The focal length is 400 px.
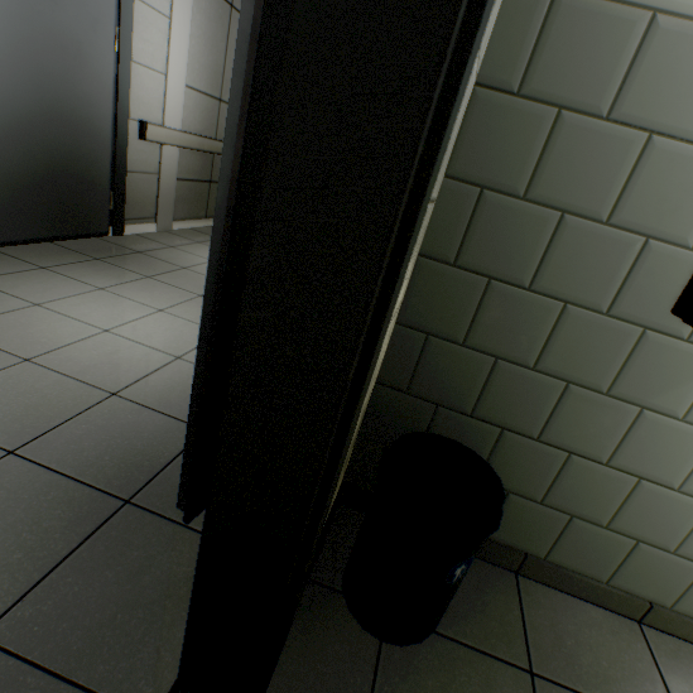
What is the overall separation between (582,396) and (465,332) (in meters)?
0.46

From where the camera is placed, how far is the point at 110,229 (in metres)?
4.24

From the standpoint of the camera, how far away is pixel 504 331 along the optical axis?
1.35 metres

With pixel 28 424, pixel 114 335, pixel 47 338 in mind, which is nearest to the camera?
pixel 28 424

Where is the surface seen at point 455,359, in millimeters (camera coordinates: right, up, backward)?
(390, -45, -1424)

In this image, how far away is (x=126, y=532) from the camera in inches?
55.1

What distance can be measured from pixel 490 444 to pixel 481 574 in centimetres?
55

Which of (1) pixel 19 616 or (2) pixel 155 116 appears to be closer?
(1) pixel 19 616

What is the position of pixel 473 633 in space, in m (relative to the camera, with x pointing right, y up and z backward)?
(0.44, -0.98, -1.37)

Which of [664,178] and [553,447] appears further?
[553,447]

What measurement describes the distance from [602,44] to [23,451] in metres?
2.32

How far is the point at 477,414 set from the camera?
4.83ft

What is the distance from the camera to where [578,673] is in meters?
1.33

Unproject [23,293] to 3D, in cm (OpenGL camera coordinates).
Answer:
(-209, 34, -271)

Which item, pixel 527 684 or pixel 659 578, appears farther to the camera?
pixel 659 578

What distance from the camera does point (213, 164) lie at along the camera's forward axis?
5569mm

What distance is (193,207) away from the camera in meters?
5.47

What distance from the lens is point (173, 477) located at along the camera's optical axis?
5.43 ft

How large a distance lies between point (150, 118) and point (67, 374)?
3.39m

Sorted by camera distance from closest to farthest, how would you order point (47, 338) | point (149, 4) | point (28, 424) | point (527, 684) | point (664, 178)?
point (664, 178)
point (527, 684)
point (28, 424)
point (47, 338)
point (149, 4)

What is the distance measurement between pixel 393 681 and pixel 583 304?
1.28 m

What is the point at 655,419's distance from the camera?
131 cm

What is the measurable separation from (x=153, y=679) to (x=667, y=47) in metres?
2.09
